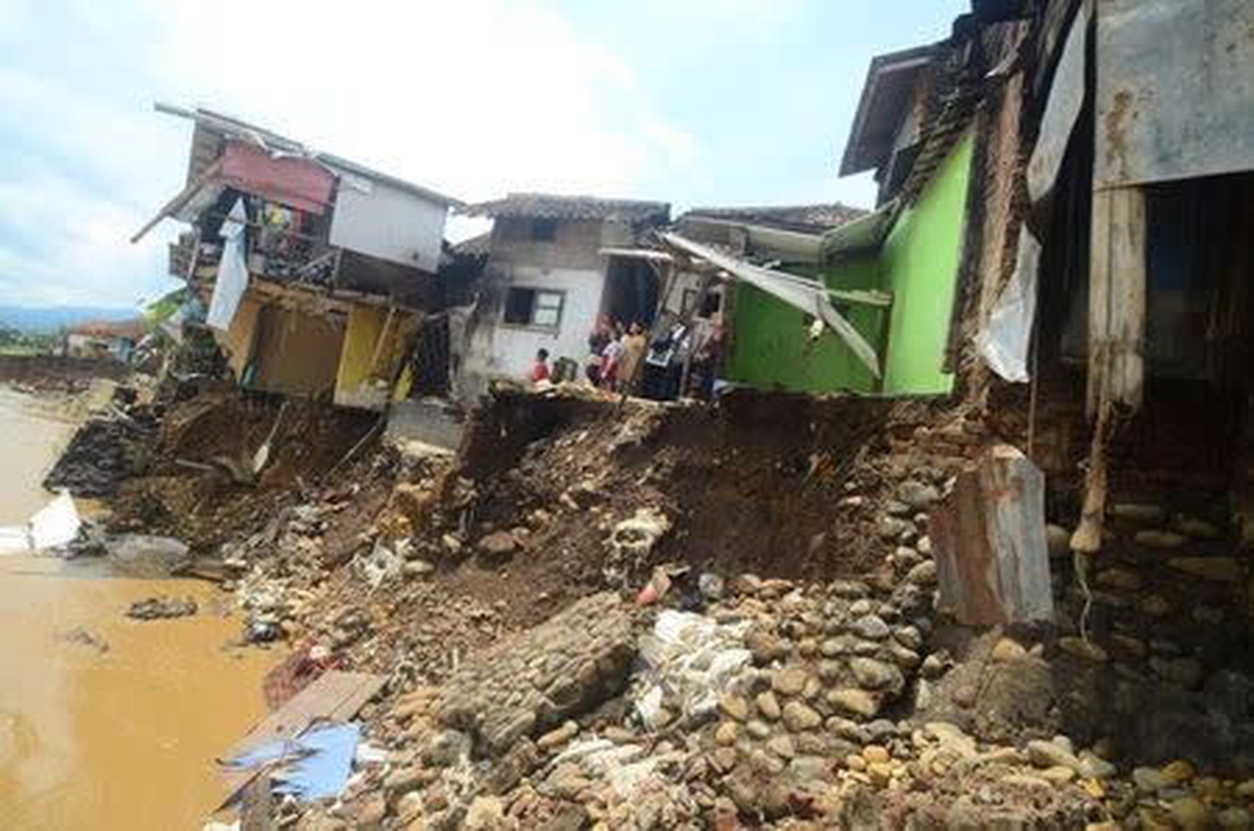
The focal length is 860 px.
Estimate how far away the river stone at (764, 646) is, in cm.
628.1
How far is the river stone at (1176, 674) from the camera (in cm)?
475.4
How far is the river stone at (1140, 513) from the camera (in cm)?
507.8
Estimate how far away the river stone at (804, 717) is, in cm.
560.9
